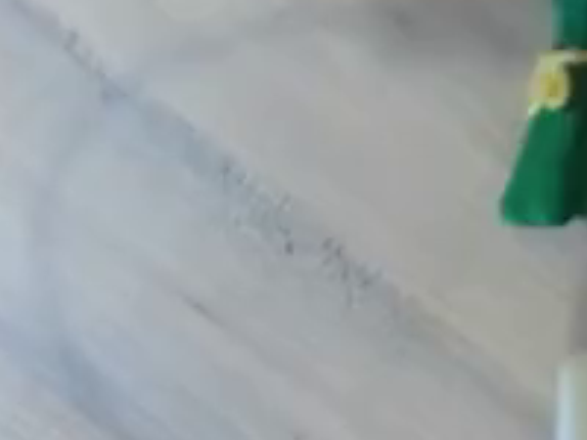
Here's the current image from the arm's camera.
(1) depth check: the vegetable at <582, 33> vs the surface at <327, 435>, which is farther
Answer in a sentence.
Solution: My answer is the surface at <327, 435>.
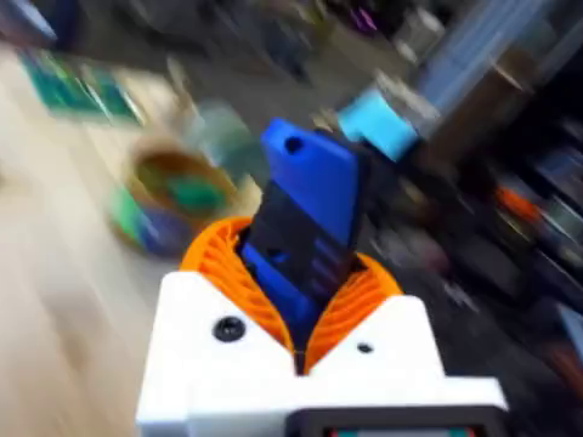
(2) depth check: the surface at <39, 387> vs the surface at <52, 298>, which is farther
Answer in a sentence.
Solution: My answer is the surface at <52, 298>.
